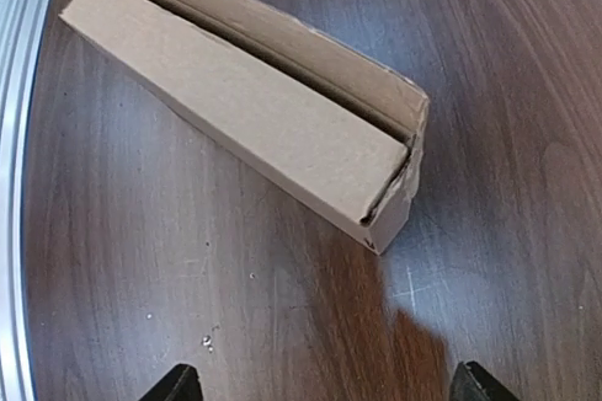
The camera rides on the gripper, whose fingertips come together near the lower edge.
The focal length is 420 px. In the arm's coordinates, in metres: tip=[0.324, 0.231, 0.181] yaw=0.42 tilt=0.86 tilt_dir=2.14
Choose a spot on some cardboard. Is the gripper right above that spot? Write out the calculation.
Cardboard: at (320, 118)
Where the gripper would land: (373, 361)
Offset right in the image ≈ -0.004 m
Offset up in the image ≈ 0.088 m
Image right, in the arm's axes = (cos(yaw), sin(yaw)) = (cos(0.42), sin(0.42)) = (0.913, 0.408)
Image up, in the arm's axes = (-sin(yaw), cos(yaw)) = (-0.408, 0.913)
Move = offset right * image right + offset up * image up = -0.004 * (0.913, 0.408) + 0.088 * (-0.408, 0.913) = (-0.040, 0.079) m
New position = tip + move = (0.324, 0.231) + (-0.040, 0.079) = (0.284, 0.310) m
Length of the move = sqrt((-0.040)^2 + 0.079^2) = 0.089 m
Lined up (within 0.02 m)? 0.089 >= 0.02, so no
